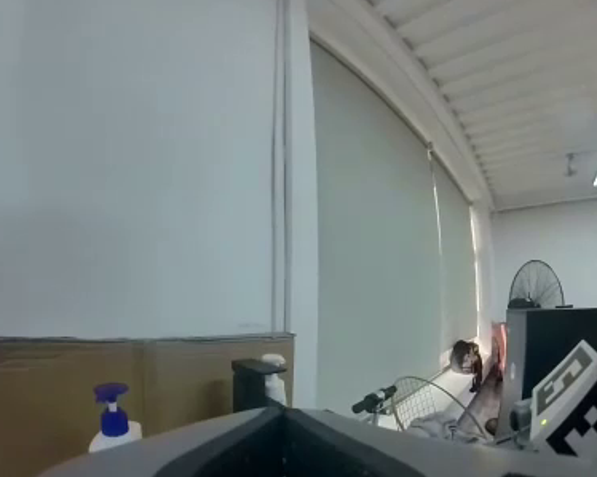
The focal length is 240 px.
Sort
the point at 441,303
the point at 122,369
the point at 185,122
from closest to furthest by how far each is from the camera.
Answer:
the point at 122,369, the point at 185,122, the point at 441,303

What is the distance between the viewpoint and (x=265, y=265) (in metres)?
0.54

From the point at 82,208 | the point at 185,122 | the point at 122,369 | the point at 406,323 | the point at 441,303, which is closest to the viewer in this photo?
the point at 122,369

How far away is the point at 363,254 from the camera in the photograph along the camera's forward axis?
116.9 cm

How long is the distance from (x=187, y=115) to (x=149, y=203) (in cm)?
22.9

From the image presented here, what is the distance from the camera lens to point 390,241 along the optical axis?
4.548ft

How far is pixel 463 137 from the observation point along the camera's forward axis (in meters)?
2.51

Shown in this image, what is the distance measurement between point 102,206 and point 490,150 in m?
3.85

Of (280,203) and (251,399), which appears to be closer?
(251,399)

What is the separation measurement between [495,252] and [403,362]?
11.390 ft

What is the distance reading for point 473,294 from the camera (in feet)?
9.48

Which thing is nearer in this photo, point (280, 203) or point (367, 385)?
point (280, 203)

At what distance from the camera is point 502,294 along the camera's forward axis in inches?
124.83

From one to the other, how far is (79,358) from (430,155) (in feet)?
9.46

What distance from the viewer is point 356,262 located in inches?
44.13

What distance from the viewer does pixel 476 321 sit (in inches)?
116.57

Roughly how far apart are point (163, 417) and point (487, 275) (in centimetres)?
416.2

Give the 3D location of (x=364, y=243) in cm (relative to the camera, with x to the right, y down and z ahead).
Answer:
(33.0, 1.8, 119.5)

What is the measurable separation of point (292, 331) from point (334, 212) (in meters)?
0.67

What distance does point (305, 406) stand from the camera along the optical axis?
1.613 feet

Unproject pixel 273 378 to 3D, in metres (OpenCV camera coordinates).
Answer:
(-0.043, 0.249, 0.378)

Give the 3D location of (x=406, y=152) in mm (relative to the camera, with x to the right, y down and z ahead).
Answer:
(845, -703, 1856)
